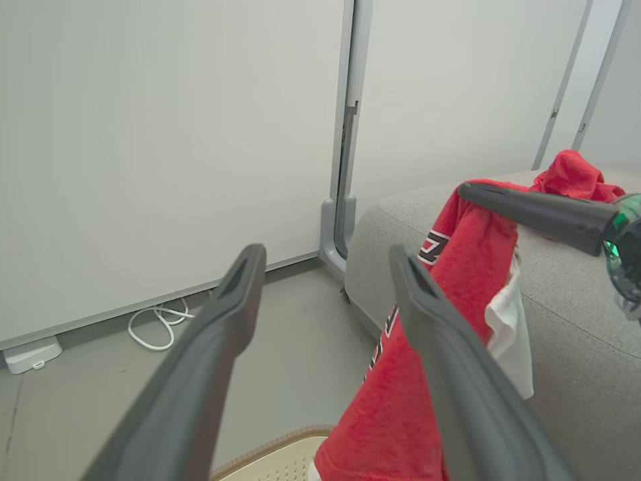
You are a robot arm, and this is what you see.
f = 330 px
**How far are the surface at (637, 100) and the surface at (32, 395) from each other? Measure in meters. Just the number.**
1.970

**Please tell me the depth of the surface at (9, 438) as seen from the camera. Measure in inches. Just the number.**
21.8

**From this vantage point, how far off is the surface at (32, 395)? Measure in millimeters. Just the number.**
626

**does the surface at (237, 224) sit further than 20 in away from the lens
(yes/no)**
yes

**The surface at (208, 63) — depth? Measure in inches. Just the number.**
24.2

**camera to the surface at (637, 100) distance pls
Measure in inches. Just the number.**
42.8

